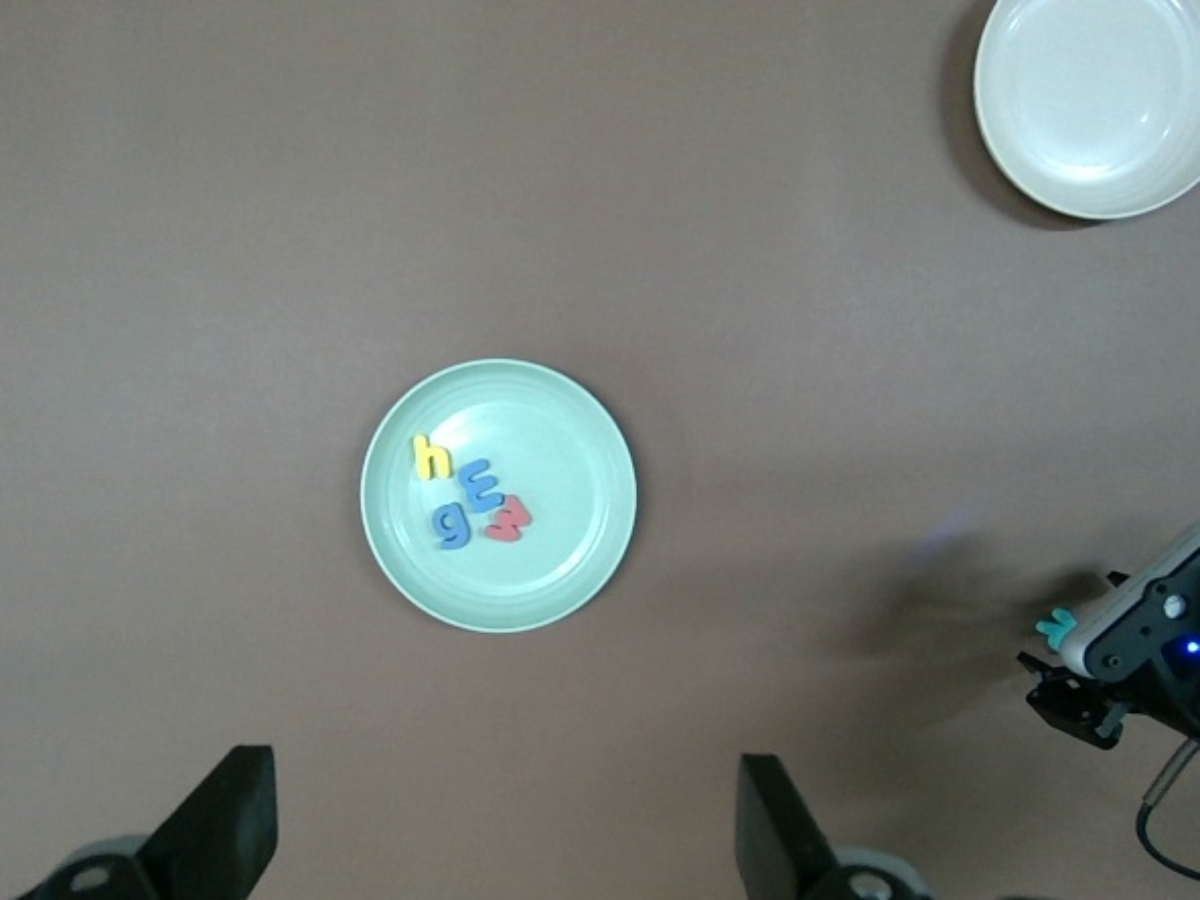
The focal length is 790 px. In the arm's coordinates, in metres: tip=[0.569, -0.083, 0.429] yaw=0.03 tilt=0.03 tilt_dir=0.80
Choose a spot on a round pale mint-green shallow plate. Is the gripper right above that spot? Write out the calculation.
Round pale mint-green shallow plate: at (554, 446)
Spot straight below the gripper: (531, 541)
Offset right in the picture ≈ 0.019 m
Offset up in the picture ≈ 0.070 m
Picture right, in the arm's axes = (cos(yaw), sin(yaw)) = (cos(0.03), sin(0.03)) = (1.000, 0.030)
Picture up, in the arm's axes = (-sin(yaw), cos(yaw)) = (-0.030, 1.000)
Move = offset right × picture right + offset up × picture up = 0.019 × (1.000, 0.030) + 0.070 × (-0.030, 1.000) = (0.017, 0.071) m
New position = tip + move = (0.569, -0.083) + (0.017, 0.071) = (0.586, -0.012) m
Length of the move = √(0.017² + 0.071²) = 0.073 m
Lined up (within 0.02 m)? 0.073 ≥ 0.02, so no
